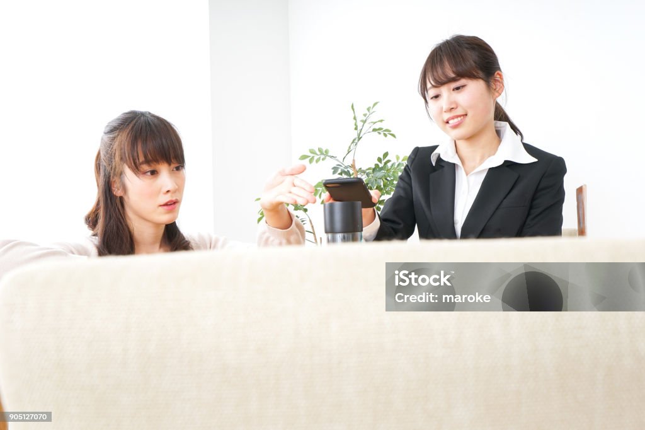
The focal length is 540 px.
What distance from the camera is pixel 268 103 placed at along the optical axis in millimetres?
4426

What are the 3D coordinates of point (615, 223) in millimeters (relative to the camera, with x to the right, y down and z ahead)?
(1729, 50, 3160)

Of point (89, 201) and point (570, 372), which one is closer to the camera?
point (570, 372)

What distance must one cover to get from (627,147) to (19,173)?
11.3ft

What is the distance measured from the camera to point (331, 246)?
0.32 m

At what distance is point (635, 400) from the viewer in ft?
1.00

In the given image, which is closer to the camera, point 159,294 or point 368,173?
point 159,294

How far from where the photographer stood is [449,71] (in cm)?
167

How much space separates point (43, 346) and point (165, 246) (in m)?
1.21

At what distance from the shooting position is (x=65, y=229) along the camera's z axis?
314cm

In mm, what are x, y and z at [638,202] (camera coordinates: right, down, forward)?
(1826, -75, 3098)

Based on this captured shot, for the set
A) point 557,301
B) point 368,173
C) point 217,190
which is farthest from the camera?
point 217,190

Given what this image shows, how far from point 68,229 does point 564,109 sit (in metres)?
3.07

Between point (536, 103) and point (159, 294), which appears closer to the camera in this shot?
point (159, 294)

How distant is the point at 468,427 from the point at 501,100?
129 inches

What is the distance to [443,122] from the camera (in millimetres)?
1734

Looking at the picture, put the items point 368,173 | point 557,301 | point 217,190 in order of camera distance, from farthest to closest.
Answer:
point 217,190 → point 368,173 → point 557,301

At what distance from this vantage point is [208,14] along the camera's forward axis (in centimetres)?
392

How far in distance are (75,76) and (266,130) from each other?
5.14ft

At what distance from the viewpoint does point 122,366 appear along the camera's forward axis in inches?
12.4

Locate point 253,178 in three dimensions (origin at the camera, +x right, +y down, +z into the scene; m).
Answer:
(-0.55, -0.29, 4.24)

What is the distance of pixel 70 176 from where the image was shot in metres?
3.15

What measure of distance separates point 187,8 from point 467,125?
288cm
